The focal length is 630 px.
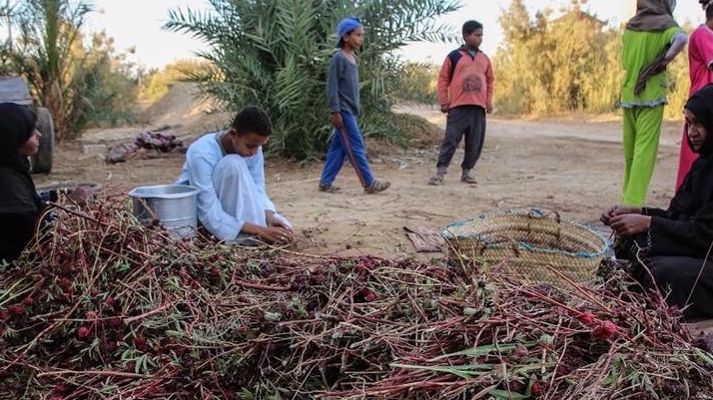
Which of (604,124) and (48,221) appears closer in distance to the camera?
(48,221)

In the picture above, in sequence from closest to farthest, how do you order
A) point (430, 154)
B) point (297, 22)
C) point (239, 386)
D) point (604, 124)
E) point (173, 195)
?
point (239, 386) → point (173, 195) → point (297, 22) → point (430, 154) → point (604, 124)

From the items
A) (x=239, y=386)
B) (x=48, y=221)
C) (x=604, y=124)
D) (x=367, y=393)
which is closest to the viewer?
(x=367, y=393)

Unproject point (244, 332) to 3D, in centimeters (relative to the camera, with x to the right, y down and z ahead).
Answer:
(-41, 48, 229)

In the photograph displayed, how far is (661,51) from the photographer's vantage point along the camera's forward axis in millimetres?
4814

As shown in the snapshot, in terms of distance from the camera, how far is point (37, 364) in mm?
2344

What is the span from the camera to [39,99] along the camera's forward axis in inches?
414

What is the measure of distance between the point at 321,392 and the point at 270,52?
717cm

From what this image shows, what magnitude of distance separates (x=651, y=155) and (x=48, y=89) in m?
9.34

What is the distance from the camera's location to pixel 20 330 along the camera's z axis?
2.41 meters

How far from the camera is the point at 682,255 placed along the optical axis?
3213 millimetres

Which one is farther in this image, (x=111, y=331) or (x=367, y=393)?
(x=111, y=331)

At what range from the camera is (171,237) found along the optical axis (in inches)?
118

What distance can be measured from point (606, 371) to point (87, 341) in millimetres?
1849

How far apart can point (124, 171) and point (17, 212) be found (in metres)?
5.57

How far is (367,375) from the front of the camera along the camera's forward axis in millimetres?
1953

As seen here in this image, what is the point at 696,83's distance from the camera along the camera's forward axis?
4928mm

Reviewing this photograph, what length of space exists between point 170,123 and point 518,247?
15.3 meters

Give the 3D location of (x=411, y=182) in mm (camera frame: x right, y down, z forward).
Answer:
(640, -210, 7304)

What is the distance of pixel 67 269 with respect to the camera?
8.47 ft

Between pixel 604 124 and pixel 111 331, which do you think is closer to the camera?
pixel 111 331

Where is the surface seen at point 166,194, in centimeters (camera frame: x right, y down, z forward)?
(-111, -4, 365)

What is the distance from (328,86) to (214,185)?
8.56 ft
